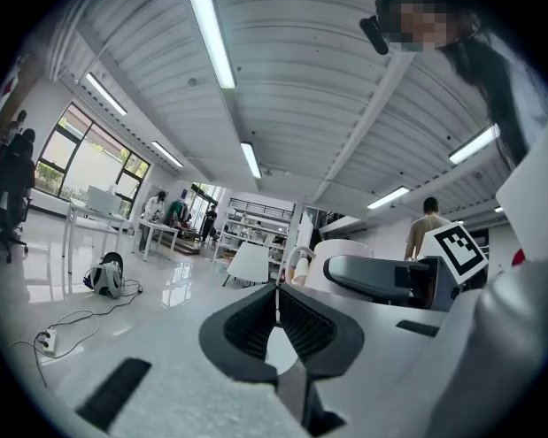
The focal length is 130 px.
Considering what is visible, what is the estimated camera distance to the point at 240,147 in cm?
270.5

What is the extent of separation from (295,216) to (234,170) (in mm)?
2380

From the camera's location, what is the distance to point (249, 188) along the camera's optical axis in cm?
460.0

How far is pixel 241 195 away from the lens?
16.826 ft

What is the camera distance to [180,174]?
4.467m

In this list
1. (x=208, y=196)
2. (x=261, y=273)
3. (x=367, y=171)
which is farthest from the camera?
(x=208, y=196)

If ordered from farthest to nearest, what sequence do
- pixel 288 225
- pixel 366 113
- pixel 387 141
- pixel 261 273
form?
pixel 288 225
pixel 387 141
pixel 366 113
pixel 261 273

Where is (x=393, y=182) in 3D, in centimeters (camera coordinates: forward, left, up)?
(234.2, -268.7, 81.8)

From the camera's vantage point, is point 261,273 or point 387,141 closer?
point 261,273

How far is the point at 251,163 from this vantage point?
8.609 feet

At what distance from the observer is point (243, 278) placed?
1.888 feet

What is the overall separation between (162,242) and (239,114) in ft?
15.097

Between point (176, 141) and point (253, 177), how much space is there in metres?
2.284

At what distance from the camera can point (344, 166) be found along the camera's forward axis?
248.5 centimetres

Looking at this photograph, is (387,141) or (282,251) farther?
(282,251)

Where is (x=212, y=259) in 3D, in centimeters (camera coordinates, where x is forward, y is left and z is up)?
(400.8, 197.7, -132.1)

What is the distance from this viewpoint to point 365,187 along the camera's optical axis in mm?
2904

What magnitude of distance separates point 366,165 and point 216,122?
9.909ft

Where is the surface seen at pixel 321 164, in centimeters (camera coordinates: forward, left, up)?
(264.6, -102.3, 118.1)

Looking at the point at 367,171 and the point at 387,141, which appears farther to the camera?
the point at 367,171

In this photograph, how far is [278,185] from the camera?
163.47 inches

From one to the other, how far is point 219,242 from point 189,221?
7.945ft

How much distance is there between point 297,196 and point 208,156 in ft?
9.909
